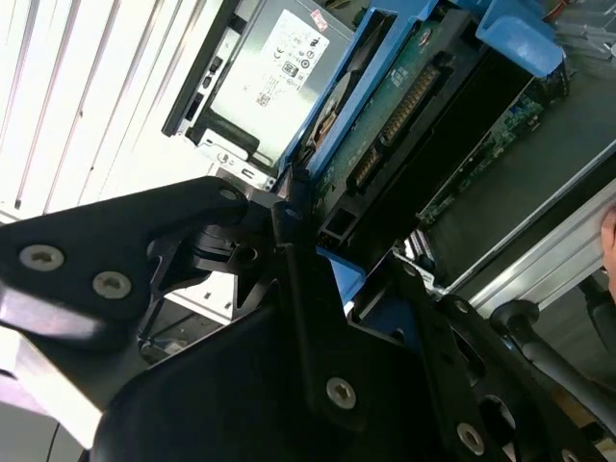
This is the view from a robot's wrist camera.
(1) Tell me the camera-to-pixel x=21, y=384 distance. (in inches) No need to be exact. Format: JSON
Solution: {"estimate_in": 3}
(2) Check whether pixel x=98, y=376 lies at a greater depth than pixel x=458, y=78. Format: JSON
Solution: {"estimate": false}
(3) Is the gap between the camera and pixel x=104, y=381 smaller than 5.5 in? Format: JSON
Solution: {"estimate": true}
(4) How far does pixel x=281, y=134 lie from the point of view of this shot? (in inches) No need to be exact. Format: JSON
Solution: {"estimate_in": 14}
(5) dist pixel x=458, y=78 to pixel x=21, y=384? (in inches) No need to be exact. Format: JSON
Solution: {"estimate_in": 5}
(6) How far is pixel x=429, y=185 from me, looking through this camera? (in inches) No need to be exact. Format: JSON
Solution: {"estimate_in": 5}
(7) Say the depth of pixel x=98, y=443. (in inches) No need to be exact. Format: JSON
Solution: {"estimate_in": 2}
